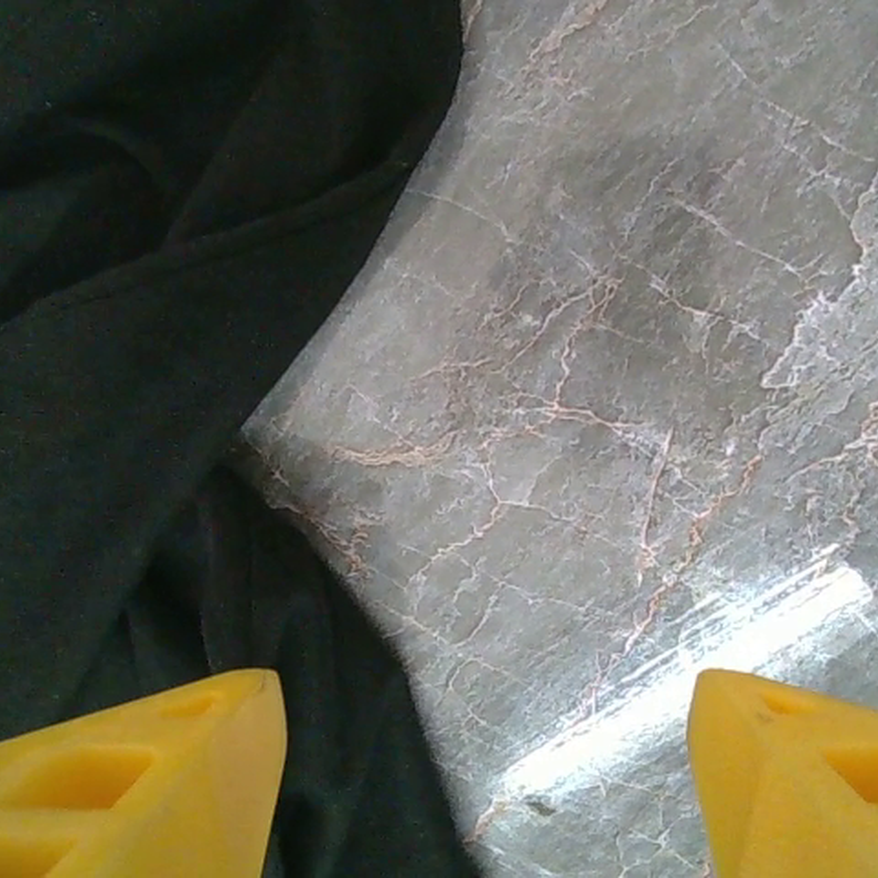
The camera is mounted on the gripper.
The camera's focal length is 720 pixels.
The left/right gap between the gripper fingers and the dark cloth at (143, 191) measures 7.1 centimeters left.
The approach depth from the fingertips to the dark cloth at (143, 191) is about 8.6 centimeters.
